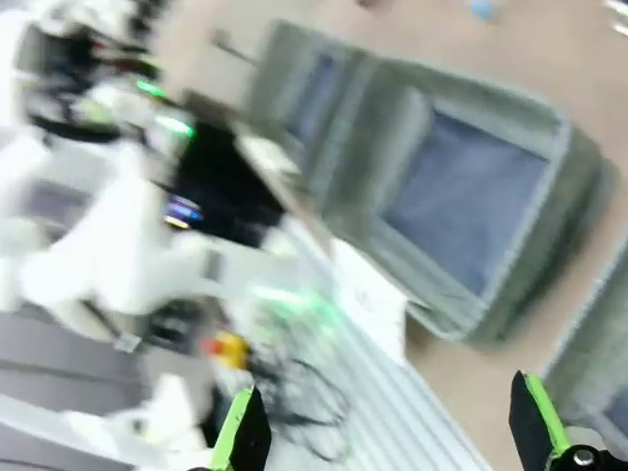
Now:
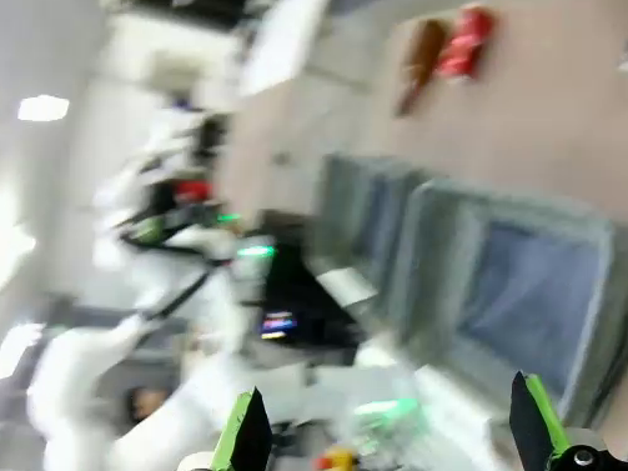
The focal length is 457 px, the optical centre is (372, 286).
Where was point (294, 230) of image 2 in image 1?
[217, 113]
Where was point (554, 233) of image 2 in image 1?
[503, 134]
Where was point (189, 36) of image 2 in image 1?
out of view
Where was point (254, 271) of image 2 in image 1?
[169, 146]
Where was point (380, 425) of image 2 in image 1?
[279, 314]
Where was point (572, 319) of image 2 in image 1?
[506, 220]
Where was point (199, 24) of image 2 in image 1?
out of view
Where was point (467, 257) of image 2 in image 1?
[405, 145]
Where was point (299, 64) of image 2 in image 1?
out of view
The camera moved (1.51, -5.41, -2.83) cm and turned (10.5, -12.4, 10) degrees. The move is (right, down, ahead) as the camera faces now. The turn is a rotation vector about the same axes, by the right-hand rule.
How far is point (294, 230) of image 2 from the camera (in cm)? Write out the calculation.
Same point in image 1: (217, 113)
Lens distortion: too large to triangulate
Depth by eye ≈ 223.2 cm
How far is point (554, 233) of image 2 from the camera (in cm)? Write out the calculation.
Same point in image 1: (503, 134)
Lens distortion: too large to triangulate
Depth by eye ≈ 48.8 cm
